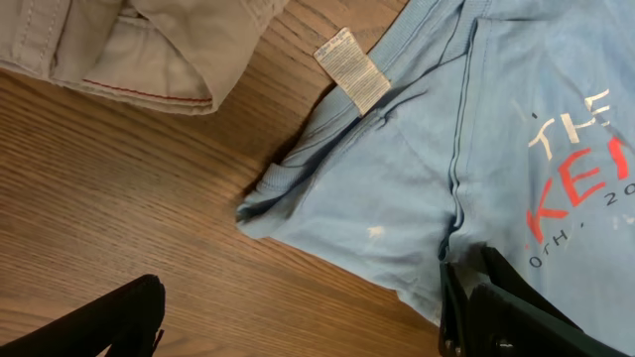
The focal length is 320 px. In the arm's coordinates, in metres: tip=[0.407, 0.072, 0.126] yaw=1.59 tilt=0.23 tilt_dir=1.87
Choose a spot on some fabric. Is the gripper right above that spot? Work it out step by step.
Fabric: pixel (486, 160)
Where the gripper would land: (274, 154)
Error right in the image ≈ 0.158 m
Error up in the image ≈ -0.012 m
Image right, in the arm's axes = (cos(yaw), sin(yaw)) = (cos(1.59), sin(1.59)) = (-0.019, 1.000)
Image up, in the arm's axes = (-sin(yaw), cos(yaw)) = (-1.000, -0.019)
Move = error right · image right + error up · image up = 0.158 · (-0.019, 1.000) + (-0.012) · (-1.000, -0.019) = (0.009, 0.158) m
New position = tip + move = (0.407, 0.072) + (0.009, 0.158) = (0.416, 0.230) m
Distance to move = √(0.009² + 0.158²) = 0.158 m
Lined up (within 0.02 m)? 0.158 ≥ 0.02, so no
